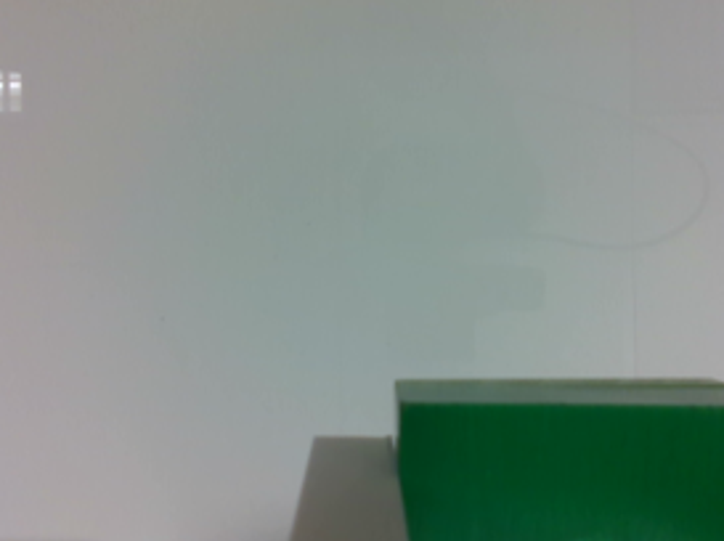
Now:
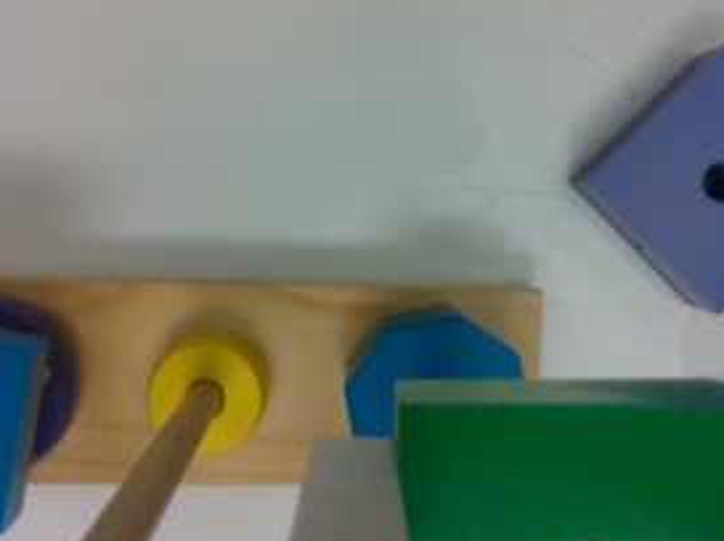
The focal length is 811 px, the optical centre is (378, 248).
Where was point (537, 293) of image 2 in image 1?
out of view
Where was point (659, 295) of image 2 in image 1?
out of view
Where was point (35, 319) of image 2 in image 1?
out of view
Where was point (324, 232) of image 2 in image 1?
out of view
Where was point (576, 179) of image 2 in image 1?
out of view
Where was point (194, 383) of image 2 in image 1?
out of view
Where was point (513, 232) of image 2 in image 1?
out of view
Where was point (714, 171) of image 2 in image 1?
out of view
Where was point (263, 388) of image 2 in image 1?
out of view
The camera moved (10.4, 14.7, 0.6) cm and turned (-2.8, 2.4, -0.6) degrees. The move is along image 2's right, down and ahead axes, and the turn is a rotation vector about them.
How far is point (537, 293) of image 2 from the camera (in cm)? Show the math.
Same point in image 1: out of view, so can't triangulate
Estimated depth ≈ 34.6 cm
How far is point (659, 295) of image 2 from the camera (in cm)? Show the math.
Same point in image 1: out of view, so can't triangulate
Estimated depth ≈ 36.5 cm
